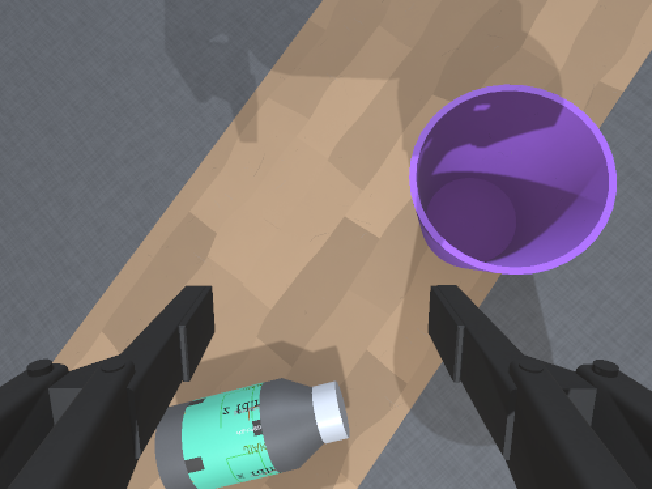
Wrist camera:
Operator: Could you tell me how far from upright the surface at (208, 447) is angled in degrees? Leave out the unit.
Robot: 88
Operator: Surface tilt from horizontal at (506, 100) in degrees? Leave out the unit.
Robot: 82
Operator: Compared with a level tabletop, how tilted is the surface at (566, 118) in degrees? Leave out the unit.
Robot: 81
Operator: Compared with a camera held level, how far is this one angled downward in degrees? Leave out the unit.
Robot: 78
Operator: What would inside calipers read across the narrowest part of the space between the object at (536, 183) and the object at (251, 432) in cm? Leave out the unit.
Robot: 9
